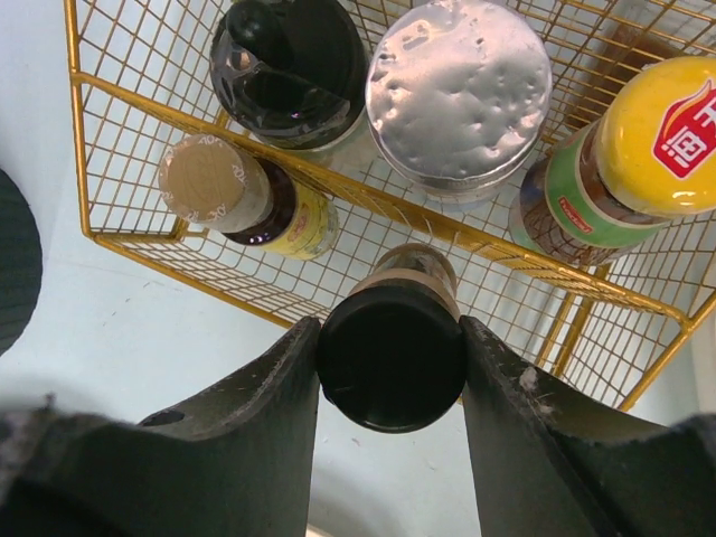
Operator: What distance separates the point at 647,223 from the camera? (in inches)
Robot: 4.8 inches or so.
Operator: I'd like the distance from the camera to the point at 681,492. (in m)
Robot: Around 0.038 metres.
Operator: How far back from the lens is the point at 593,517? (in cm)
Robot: Maybe 5.5 centimetres.
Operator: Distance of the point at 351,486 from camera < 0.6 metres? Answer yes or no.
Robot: Yes
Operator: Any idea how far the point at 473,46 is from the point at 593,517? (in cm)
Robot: It comes to 12.8 centimetres.
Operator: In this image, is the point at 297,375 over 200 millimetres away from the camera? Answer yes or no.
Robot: No
